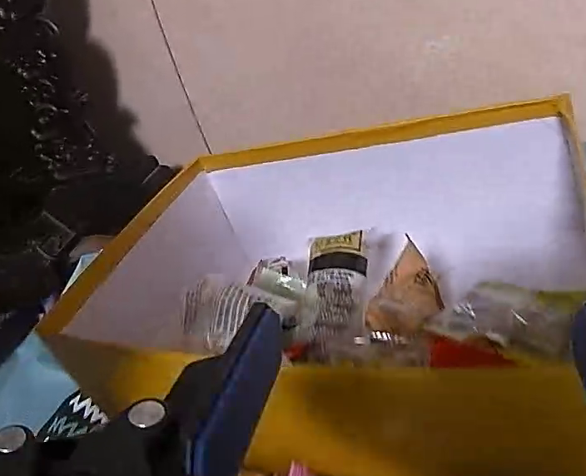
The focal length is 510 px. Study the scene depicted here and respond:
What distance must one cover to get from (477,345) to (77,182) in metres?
0.492

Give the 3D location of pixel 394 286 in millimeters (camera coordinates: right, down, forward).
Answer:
(61, 30, 308)

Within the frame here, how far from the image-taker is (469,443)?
187mm

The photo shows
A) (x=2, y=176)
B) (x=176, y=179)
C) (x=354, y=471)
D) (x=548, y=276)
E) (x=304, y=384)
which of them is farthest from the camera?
(x=2, y=176)

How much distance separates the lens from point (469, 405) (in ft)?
0.555

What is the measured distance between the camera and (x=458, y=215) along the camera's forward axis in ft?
1.247

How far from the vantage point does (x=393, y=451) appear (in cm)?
20.8

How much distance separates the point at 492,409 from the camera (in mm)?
166

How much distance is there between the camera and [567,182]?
32.6cm

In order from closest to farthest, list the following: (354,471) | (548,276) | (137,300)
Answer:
(354,471) → (548,276) → (137,300)

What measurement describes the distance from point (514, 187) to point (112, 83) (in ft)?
1.538

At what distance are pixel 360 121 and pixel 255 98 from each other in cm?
11.2

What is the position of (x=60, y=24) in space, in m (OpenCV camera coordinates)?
(-0.255, -0.205, 0.462)

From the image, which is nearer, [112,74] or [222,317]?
[222,317]

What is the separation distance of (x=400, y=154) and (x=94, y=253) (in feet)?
1.291

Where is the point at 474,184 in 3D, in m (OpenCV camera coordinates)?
(0.132, -0.039, 0.358)

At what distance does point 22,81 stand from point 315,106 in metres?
0.348

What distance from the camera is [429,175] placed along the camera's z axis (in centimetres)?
36.8

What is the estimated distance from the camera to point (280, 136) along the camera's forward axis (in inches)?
20.85

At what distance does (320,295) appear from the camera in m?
0.342

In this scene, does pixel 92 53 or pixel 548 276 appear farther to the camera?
pixel 92 53

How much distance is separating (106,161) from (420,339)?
40.4 cm

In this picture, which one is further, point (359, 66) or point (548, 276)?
point (359, 66)
